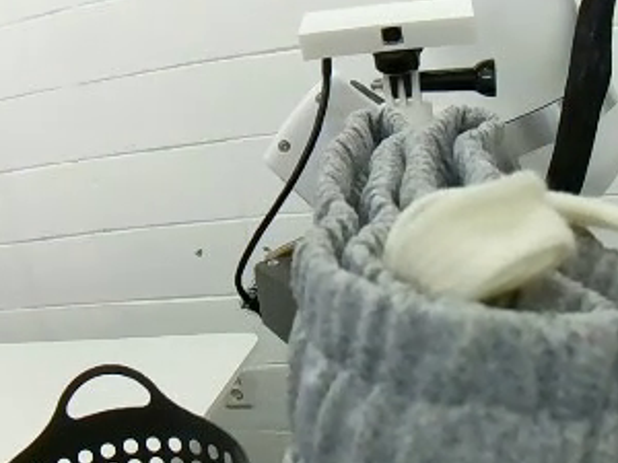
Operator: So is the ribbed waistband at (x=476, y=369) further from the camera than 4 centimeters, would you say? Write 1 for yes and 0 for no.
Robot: 1
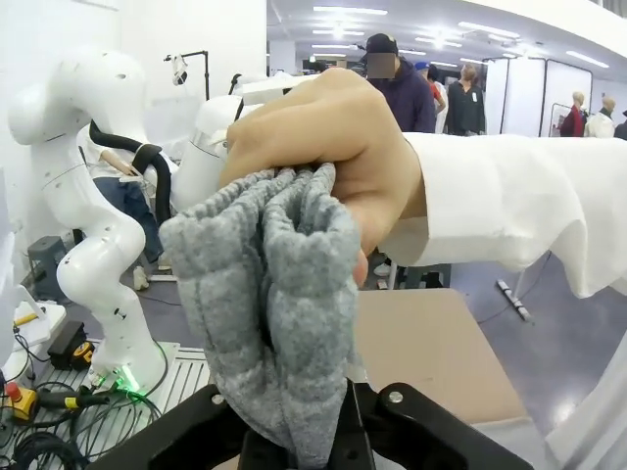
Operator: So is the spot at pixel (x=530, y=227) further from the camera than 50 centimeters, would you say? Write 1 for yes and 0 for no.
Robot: 0
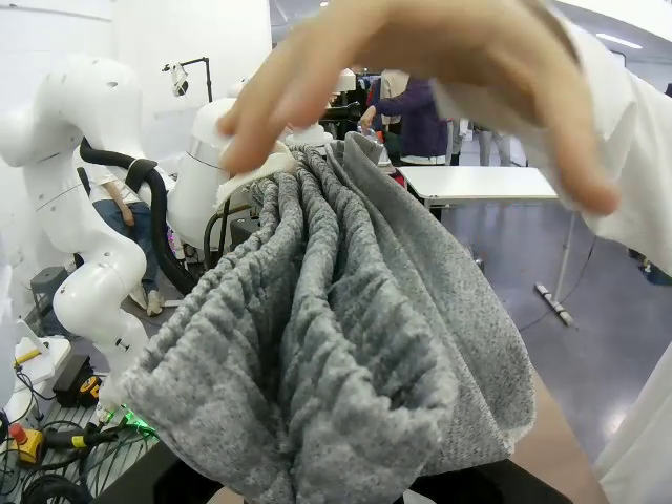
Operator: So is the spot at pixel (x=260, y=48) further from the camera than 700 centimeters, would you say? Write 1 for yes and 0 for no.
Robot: 0
